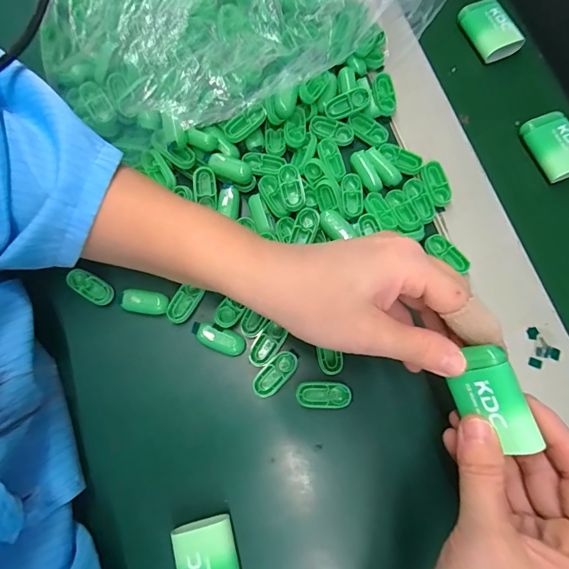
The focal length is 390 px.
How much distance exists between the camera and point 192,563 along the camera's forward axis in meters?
0.22

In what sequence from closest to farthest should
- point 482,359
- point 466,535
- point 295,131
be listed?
1. point 466,535
2. point 482,359
3. point 295,131

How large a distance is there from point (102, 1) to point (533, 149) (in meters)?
0.34

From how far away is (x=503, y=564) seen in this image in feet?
0.53

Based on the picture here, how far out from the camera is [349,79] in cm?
30.3

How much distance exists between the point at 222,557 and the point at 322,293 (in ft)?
0.54

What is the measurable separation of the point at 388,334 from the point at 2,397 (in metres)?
0.20

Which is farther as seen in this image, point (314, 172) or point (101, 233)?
point (314, 172)

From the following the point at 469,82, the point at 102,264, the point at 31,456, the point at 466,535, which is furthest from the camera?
the point at 469,82

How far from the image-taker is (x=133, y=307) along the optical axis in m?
0.26

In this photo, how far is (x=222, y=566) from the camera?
0.22 metres

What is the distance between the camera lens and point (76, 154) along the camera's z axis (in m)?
0.21

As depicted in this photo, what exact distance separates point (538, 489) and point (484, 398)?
1.86 inches

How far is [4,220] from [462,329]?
0.838 feet

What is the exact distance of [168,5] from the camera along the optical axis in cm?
27.3

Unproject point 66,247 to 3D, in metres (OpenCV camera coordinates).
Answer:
(-0.126, -0.022, 0.225)

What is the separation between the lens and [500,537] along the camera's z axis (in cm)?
16.5

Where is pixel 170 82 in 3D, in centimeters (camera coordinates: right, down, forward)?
(-7.5, -13.2, 25.5)

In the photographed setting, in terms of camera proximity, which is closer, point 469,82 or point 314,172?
point 314,172

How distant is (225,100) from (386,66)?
0.14 metres

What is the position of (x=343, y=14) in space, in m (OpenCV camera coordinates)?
(0.040, -0.182, 0.263)

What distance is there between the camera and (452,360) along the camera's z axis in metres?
0.20
